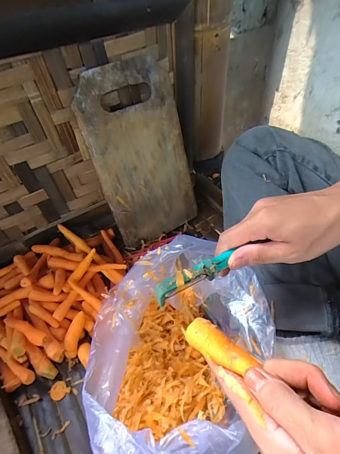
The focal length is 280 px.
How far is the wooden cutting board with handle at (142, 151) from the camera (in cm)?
45.4
